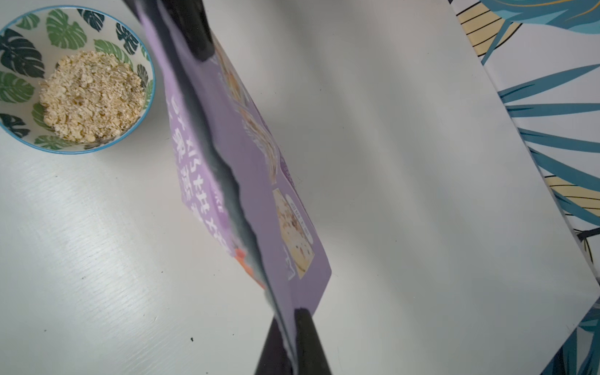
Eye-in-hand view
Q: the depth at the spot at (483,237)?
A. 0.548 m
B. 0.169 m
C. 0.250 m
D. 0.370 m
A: D
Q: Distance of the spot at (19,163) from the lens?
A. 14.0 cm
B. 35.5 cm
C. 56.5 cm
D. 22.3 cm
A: D
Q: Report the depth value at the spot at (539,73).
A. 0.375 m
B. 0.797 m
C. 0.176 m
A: A
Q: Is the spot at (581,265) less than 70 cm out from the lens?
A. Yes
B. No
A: A
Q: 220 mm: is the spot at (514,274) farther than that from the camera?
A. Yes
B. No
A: A
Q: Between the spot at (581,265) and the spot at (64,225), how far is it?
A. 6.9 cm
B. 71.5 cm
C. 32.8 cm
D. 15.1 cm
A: B
